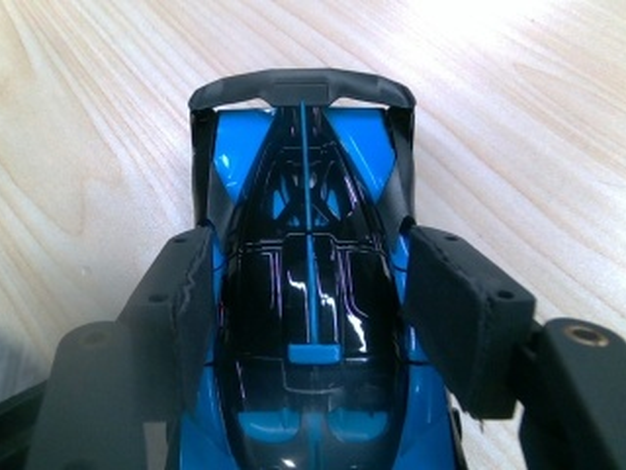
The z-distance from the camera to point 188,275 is 7.7 cm.
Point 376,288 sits 9.7 cm from the camera.
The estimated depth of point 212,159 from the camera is 11.2 cm.
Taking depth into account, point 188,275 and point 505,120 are 15.0 cm apart.
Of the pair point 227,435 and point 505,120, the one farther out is point 505,120.
